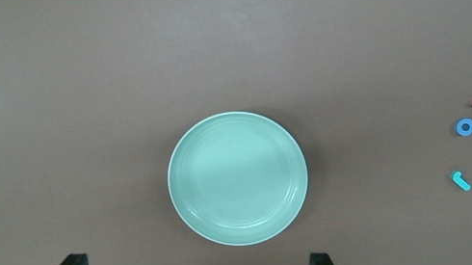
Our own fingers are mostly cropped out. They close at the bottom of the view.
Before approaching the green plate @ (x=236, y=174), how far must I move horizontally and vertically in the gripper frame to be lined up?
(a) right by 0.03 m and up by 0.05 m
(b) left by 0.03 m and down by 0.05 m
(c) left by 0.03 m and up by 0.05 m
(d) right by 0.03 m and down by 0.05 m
d
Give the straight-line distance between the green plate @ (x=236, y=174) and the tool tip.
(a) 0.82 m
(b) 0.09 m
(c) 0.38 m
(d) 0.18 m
c
